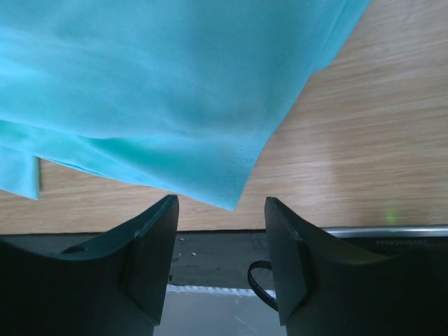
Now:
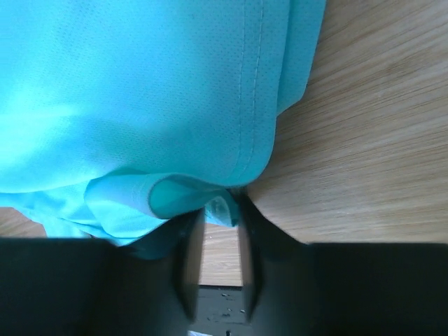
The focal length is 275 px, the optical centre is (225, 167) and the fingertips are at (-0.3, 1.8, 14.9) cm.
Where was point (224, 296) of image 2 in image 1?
[181, 240]
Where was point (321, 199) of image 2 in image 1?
[301, 153]
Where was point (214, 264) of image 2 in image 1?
[183, 210]
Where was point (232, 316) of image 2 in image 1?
[181, 260]
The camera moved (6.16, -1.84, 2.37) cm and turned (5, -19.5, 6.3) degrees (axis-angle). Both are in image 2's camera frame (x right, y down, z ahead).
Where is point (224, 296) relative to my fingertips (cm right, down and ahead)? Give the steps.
Match in image 1: (181, 240)
Lens distortion: small
Corrected for the turn = (181, 240) rotated by (-5, 19.5, -6.3) degrees = (286, 267)
Parallax in x = 286 - 224 = 62 px
Pixels from centre = 286 - 225 = 61 px
Depth = (focal length * move right - pixels from centre * move ahead) / parallax = (275 * 6.16 - 61 * 2.37) / 62 = (1694 - 144.57) / 62 = 1549.43 / 62 = 25.0 cm
Right of the camera = (x - centre x) * depth / focal length = (224 - 225) * 25.0 / 275 = -0.1 cm
Down from the camera = (y - centre y) * depth / focal length = (296 - 167) * 25.0 / 275 = 11.7 cm
From the fingertips = (right, down, depth) - fingertips = (-0.1, 11.7, 25.0) - (-0.3, 1.8, 14.9) = (0.2, 9.9, 10.1) cm
Would closing now pinch that exact spot? no
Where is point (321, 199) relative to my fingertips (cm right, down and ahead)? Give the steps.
Match in image 1: (301, 153)
Lens distortion: small
Corrected for the turn = (301, 153) rotated by (-5, 19.5, -6.3) degrees = (416, 161)
Parallax in x = 416 - 321 = 95 px
Pixels from centre = 416 - 225 = 191 px
Depth = (focal length * move right - pixels from centre * move ahead) / parallax = (275 * 6.16 - 191 * 2.37) / 95 = (1694 - 452.67) / 95 = 1241.33 / 95 = 13.1 cm
Right of the camera = (x - centre x) * depth / focal length = (321 - 225) * 13.1 / 275 = 4.6 cm
Down from the camera = (y - centre y) * depth / focal length = (199 - 167) * 13.1 / 275 = 1.5 cm
From the fingertips = (right, down, depth) - fingertips = (4.6, 1.5, 13.1) - (-0.3, 1.8, 14.9) = (4.9, -0.3, -1.8) cm
Would closing now pinch that exact spot? maybe
